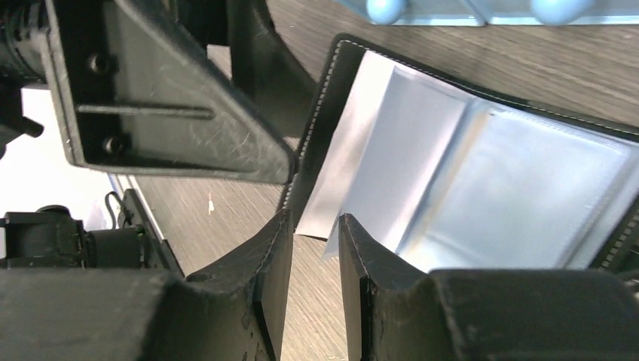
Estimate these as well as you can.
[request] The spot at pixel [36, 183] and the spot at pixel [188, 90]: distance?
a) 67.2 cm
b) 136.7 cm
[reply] a
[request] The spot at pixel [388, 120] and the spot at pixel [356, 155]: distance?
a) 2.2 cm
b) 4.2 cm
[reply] a
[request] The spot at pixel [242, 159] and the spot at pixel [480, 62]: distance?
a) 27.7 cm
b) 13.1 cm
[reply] b
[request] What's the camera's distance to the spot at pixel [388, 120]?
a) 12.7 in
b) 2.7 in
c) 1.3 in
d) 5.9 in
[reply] d
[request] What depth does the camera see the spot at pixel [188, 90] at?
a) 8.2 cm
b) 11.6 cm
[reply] b
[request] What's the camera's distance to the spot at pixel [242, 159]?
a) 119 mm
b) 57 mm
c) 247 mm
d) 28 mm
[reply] a
